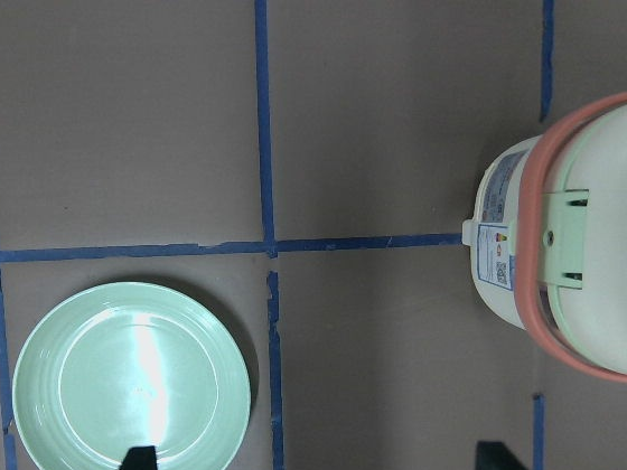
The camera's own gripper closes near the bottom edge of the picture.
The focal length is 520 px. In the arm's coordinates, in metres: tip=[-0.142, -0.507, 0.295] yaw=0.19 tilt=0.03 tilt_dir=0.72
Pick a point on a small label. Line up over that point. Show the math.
Small label: pixel (496, 193)
Spot straight below the gripper: (278, 302)
Offset right in the picture ≈ 0.157 m
Offset up in the picture ≈ 0.092 m
Picture right, in the arm's axes = (cos(yaw), sin(yaw)) = (cos(0.19), sin(0.19)) = (0.982, 0.189)
Picture up, in the arm's axes = (-sin(yaw), cos(yaw)) = (-0.189, 0.982)
Move = offset right × picture right + offset up × picture up = 0.157 × (0.982, 0.189) + 0.092 × (-0.189, 0.982) = (0.137, 0.120) m
New position = tip + move = (-0.142, -0.507) + (0.137, 0.120) = (-0.005, -0.387) m
Length of the move = √(0.137² + 0.120²) = 0.182 m
Lined up already (within 0.02 m)? 0.182 ≥ 0.02, so no
